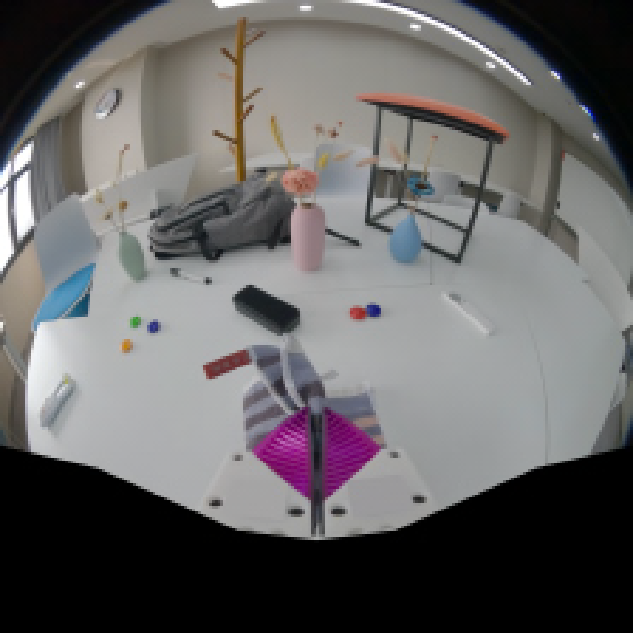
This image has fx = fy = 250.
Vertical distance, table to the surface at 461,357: 0.0 cm
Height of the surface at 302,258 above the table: 3.6 cm
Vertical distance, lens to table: 32.4 cm
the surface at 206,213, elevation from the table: 11.1 cm
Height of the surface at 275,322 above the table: 3.0 cm
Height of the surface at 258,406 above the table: 2.3 cm
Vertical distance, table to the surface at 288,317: 3.1 cm
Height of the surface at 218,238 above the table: 5.3 cm
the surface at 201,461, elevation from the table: 0.0 cm
